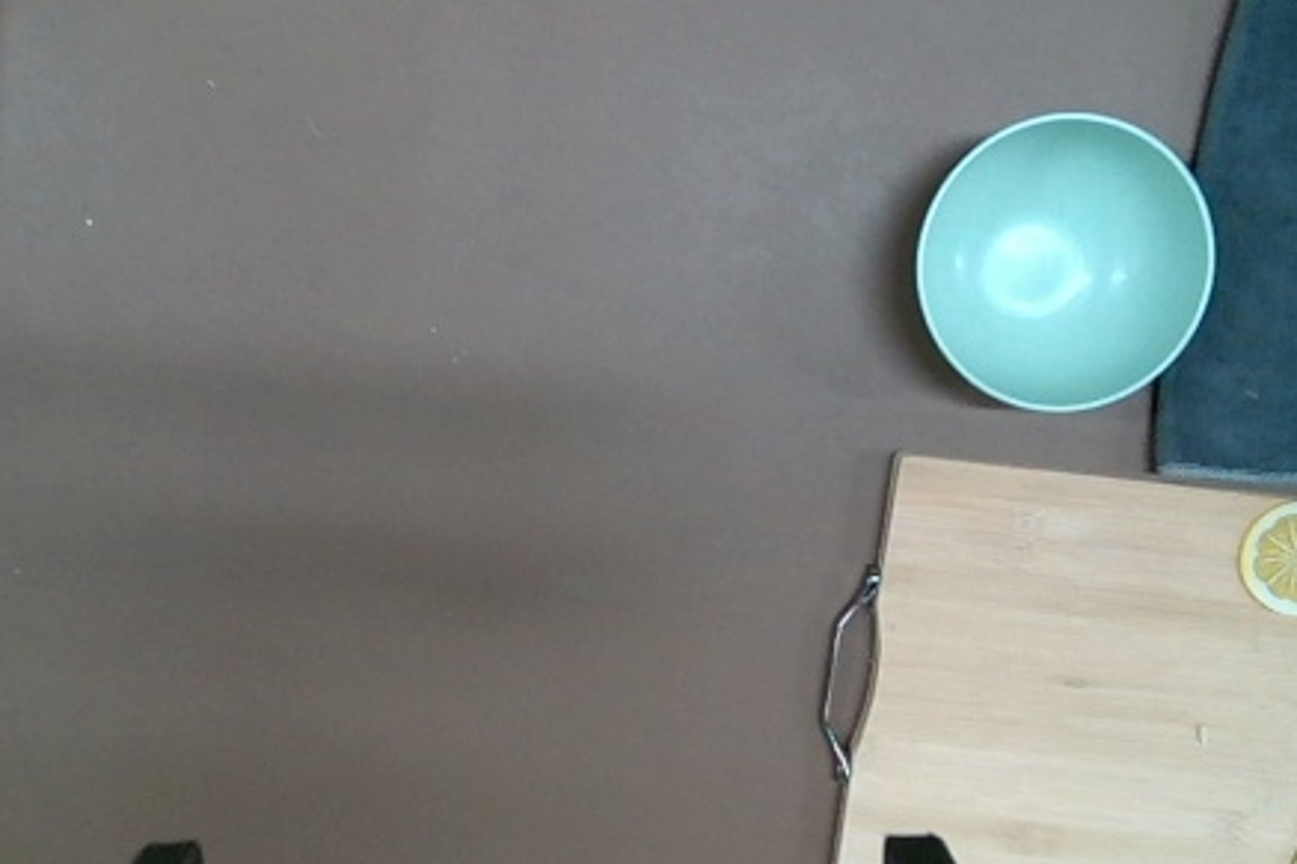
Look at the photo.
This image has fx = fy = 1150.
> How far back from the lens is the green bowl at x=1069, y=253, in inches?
approx. 22.0 in
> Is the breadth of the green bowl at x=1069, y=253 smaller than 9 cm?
no
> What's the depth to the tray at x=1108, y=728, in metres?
approx. 0.588 m
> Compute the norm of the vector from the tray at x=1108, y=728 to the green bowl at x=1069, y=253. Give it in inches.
approx. 9.6 in
